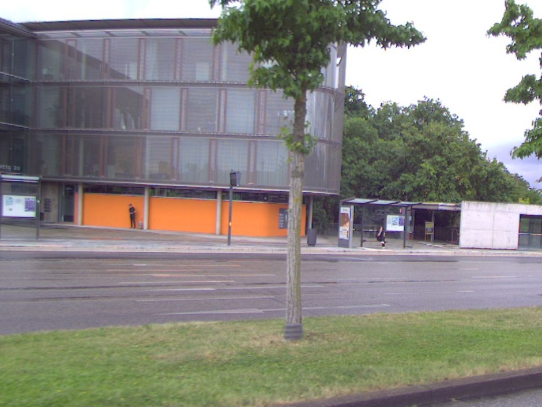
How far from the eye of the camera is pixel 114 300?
37.6 ft

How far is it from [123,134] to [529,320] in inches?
1388

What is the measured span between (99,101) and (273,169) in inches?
512

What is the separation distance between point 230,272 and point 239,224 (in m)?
21.8

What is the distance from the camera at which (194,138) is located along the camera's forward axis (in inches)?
1544

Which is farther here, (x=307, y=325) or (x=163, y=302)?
(x=163, y=302)

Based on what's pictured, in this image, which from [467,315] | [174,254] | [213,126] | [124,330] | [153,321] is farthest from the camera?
[213,126]

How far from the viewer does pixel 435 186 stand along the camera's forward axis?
45088mm

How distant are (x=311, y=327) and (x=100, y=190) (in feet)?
124

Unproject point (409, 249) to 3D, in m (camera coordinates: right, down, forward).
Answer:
(7.58, 2.43, 30.44)

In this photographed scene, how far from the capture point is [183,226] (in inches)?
1613

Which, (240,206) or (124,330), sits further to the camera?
(240,206)

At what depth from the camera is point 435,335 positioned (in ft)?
23.3

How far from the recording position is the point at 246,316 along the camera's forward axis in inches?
361

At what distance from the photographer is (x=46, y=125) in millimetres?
42497

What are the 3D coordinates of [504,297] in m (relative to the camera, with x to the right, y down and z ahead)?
(5.70, 2.20, 13.22)

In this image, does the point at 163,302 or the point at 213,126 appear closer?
the point at 163,302

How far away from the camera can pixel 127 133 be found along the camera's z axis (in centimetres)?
4028

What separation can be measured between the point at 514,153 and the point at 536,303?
325 centimetres

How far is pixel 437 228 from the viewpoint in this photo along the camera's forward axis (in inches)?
1961

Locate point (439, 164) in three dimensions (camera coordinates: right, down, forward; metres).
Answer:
(15.11, -3.37, 49.60)

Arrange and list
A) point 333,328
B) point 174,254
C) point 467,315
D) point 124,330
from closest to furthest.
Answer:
point 333,328 < point 124,330 < point 467,315 < point 174,254

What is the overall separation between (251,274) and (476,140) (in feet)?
105
